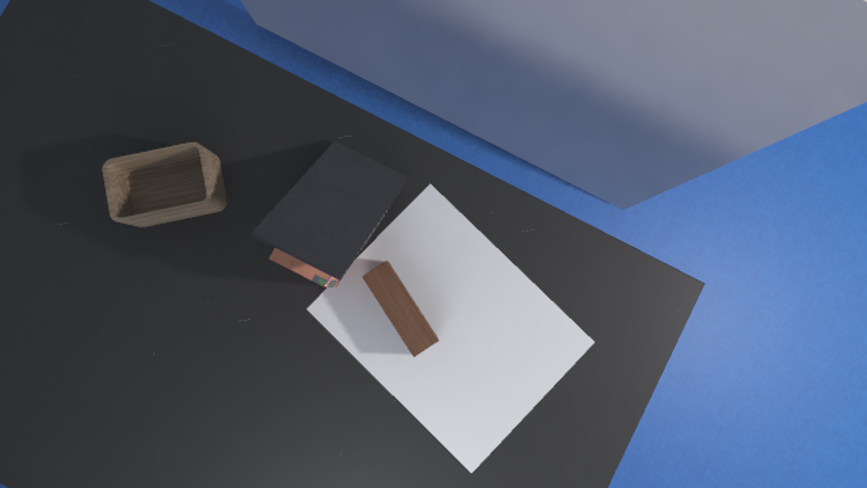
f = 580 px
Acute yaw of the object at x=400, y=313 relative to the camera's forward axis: 34°
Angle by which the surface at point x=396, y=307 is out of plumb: 90°
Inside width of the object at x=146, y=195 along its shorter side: 0.08 meters
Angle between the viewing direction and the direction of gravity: 5°
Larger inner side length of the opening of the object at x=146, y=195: 0.14 meters
